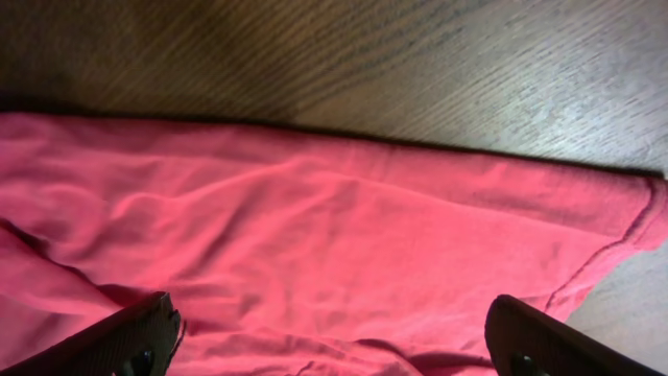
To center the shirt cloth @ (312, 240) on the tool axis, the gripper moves 1.1 centimetres to the left and 3.6 centimetres down.
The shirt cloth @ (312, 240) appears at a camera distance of 19.2 centimetres.
